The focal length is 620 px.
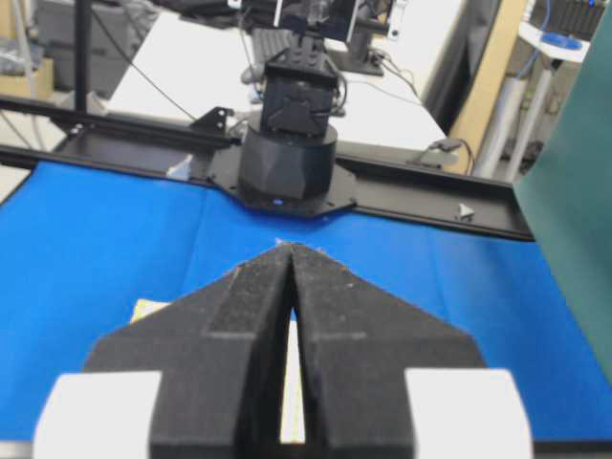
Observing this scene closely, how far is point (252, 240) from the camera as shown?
0.703 m

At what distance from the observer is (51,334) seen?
514 millimetres

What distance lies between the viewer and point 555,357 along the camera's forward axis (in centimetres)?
61.9

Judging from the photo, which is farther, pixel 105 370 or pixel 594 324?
pixel 594 324

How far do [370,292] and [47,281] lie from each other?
522 millimetres

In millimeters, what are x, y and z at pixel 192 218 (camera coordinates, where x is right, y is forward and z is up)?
(-127, 719, 23)

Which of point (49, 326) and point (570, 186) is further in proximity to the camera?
point (570, 186)

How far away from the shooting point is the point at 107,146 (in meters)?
0.861

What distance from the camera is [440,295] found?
0.676m

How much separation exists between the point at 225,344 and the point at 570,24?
2713 millimetres

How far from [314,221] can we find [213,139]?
224mm

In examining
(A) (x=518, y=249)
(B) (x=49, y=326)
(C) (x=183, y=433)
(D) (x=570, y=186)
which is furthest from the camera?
(A) (x=518, y=249)

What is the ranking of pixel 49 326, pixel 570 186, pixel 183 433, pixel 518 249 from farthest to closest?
pixel 518 249 → pixel 570 186 → pixel 49 326 → pixel 183 433

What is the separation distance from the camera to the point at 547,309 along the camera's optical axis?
0.693 m

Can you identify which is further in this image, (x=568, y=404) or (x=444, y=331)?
(x=568, y=404)

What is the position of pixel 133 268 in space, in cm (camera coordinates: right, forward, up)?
(-16.7, 61.4, -3.0)

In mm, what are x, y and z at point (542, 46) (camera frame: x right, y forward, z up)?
(914, 2358, 729)

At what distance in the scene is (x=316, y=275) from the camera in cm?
12.0

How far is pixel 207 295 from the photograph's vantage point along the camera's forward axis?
113mm

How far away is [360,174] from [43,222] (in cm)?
45.9

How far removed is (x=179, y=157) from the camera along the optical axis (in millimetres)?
875

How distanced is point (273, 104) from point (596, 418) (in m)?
0.452
